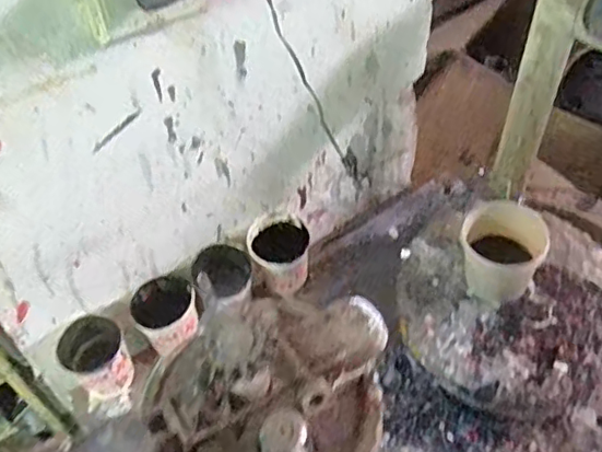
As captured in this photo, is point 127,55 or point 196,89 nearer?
point 127,55

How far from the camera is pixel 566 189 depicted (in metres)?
0.842

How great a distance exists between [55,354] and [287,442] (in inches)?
18.63

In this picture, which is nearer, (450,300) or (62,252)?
(62,252)

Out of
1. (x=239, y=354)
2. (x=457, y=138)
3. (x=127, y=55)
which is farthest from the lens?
(x=457, y=138)

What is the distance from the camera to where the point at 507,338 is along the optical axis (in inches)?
24.83

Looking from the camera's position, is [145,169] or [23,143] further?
[145,169]

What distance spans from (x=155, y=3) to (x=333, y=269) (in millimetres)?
467

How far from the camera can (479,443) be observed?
25.32 inches

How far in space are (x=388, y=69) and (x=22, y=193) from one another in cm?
38.5

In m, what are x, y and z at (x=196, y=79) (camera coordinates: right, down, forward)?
(-0.093, -0.130, 0.545)

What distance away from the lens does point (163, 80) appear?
0.527 metres

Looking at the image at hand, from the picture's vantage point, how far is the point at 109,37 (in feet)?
1.460

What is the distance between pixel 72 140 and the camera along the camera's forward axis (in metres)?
0.521

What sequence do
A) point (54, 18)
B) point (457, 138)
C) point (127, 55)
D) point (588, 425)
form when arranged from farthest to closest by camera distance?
point (457, 138)
point (588, 425)
point (127, 55)
point (54, 18)

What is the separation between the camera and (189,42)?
0.513 metres

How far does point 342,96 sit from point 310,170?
0.325 feet

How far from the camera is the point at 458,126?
1.130 meters

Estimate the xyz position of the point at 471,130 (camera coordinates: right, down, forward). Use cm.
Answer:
(30.6, -17.1, 112.5)

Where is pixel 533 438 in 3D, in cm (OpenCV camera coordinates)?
(23.2, 21.1, 64.4)

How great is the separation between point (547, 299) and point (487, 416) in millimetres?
136

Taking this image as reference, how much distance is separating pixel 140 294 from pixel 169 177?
0.157 m

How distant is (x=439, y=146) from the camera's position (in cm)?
115.8
